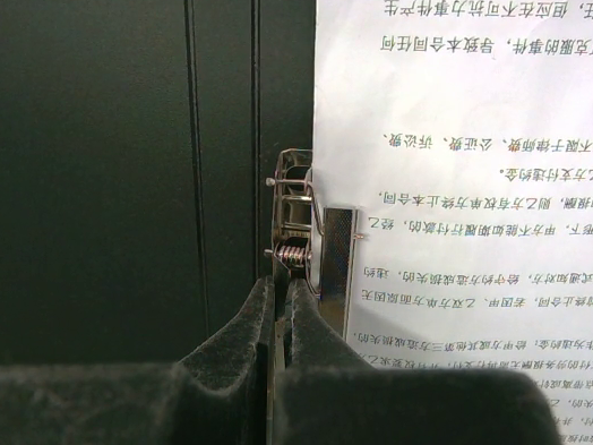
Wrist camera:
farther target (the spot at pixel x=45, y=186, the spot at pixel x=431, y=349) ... The spot at pixel x=45, y=186.
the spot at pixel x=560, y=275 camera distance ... 138 millimetres.
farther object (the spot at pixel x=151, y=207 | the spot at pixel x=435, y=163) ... The spot at pixel x=151, y=207.
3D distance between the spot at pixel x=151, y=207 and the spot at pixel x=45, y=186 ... 45 millimetres.
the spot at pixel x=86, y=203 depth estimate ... 179 millimetres.
